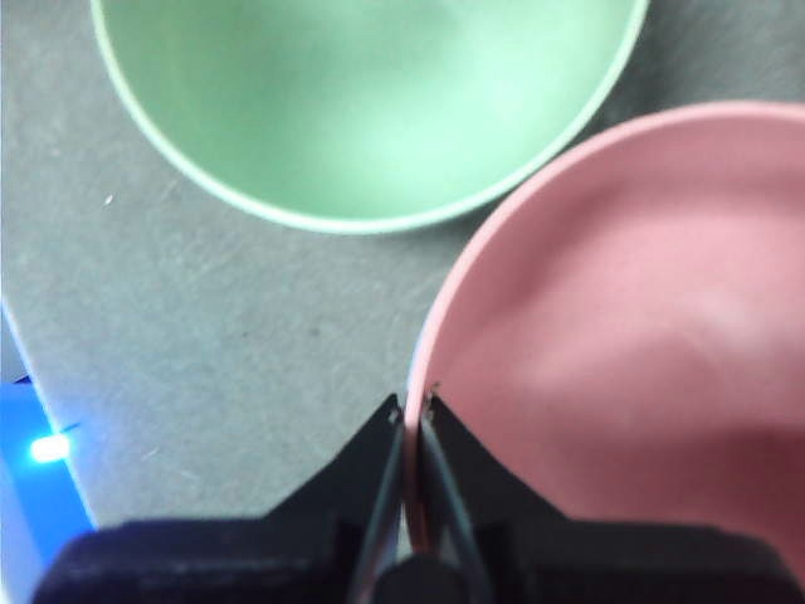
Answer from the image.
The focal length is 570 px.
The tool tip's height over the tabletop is 79 mm.
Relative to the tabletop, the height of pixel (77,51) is 0 mm.
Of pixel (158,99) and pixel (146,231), pixel (158,99) is higher.
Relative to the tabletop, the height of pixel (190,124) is 42 mm.
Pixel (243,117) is 22 mm above the tabletop.
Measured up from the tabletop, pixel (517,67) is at 16 mm.
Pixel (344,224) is 64 mm above the tabletop.
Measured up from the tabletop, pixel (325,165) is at 17 mm.
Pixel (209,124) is 36 mm above the tabletop.
